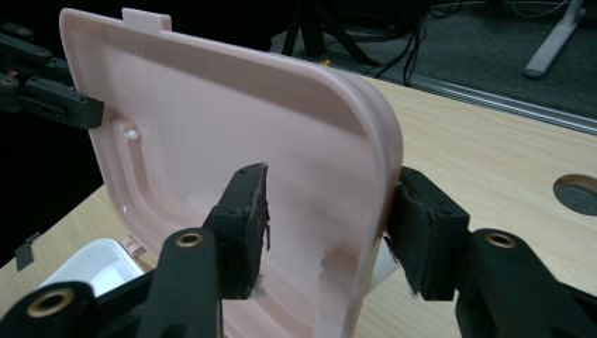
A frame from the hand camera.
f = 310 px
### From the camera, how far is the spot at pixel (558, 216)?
~29.3 centimeters

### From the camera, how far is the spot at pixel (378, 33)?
~179.8 centimeters

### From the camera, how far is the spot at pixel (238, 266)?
~7.5 centimeters

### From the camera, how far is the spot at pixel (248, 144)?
~17.7 centimeters

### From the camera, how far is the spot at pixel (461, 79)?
~137.1 centimeters

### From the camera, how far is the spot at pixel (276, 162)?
~16.9 centimeters

